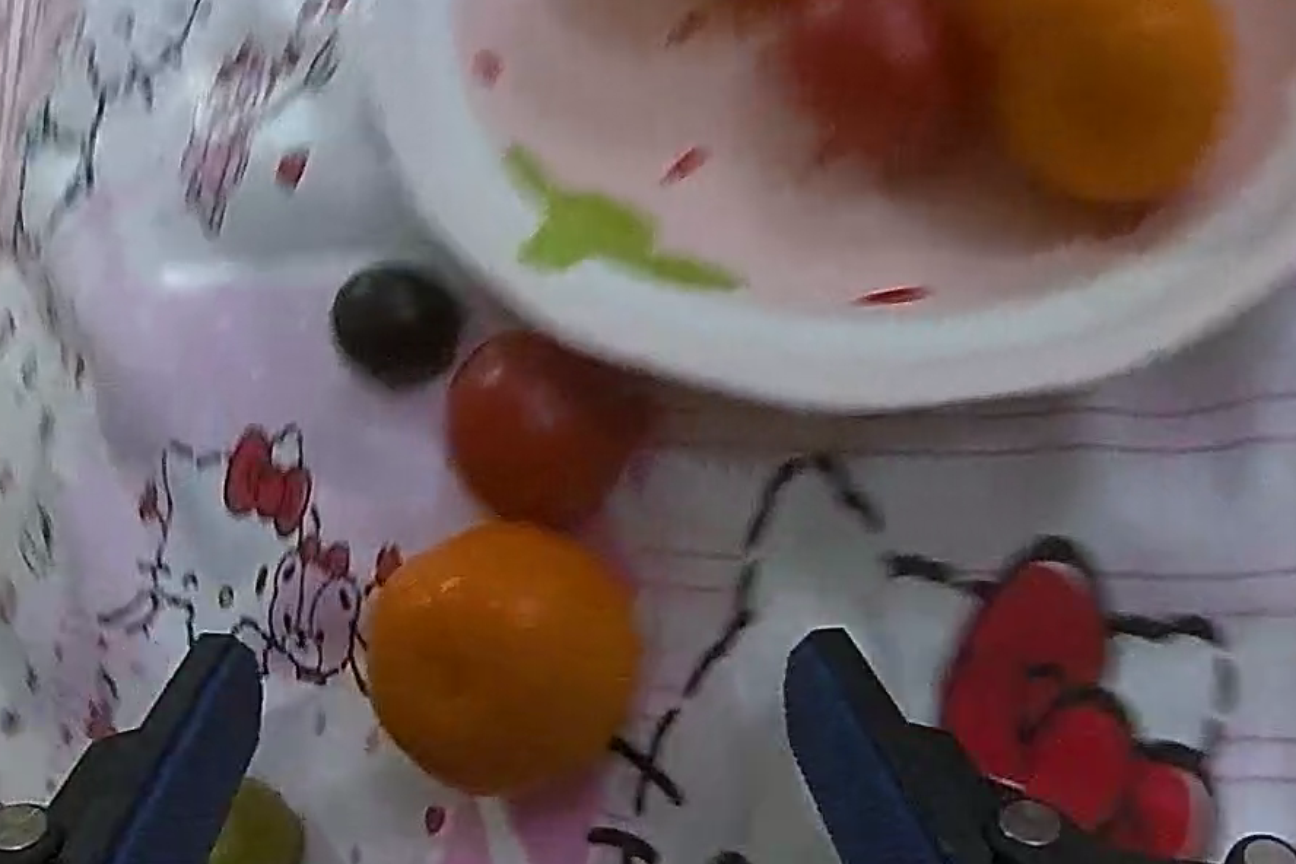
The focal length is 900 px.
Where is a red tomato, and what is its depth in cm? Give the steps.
Pixel: (546, 426)
Edge pixels: (448, 393), (621, 472)
Size in pixels = √((621 − 448)² + (472 − 393)²) = 190 px
Physical size ≈ 3.1 cm
Distance = focal length × physical size ÷ size in pixels = 900 × 3.1 ÷ 190 = 14.7 cm
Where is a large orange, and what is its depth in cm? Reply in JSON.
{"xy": [1098, 18], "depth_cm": 9.0}
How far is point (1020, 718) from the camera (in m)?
0.11
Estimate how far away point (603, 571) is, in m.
0.14
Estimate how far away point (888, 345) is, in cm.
11.1
